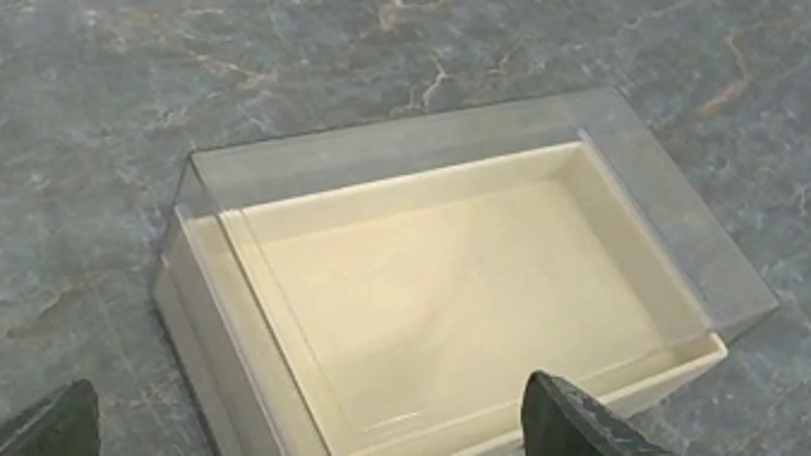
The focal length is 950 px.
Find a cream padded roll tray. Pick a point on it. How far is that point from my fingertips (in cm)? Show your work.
Where the fingertips would meet: at (308, 401), depth ≈ 14.9 cm
Cream padded roll tray: at (365, 286), depth ≈ 43.0 cm
Ahead = object depth - fingertip depth = 43.0 - 14.9 = 28.1 cm
Right of the fingertips ≈ 2.3 cm
Down from the fingertips ≈ -1.7 cm
Total distance = √(ahead² + right² + down²) = √(28.1² + 2.3² + (-1.7)²) = 28.2 cm
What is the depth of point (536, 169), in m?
0.489
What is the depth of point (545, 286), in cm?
46.4
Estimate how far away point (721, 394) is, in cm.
51.9
